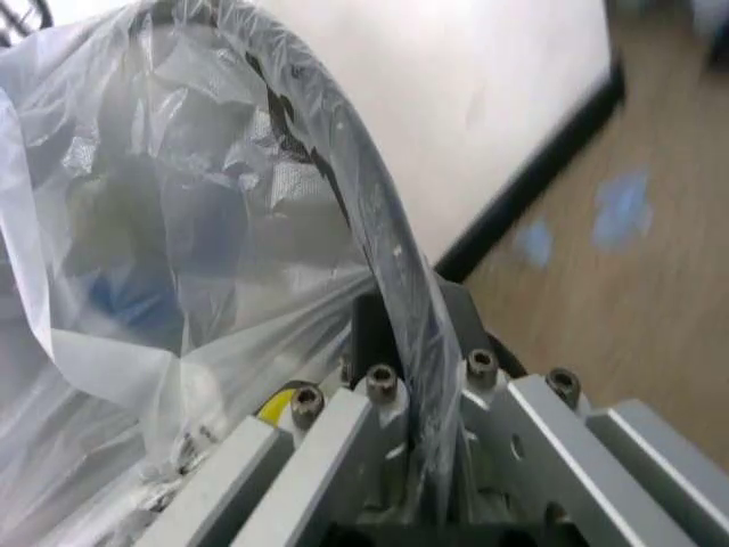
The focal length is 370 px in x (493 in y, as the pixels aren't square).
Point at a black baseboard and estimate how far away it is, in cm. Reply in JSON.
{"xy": [535, 177], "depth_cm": 49.2}
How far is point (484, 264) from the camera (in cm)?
51.1
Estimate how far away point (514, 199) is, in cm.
49.6
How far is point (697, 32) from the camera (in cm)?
46.9
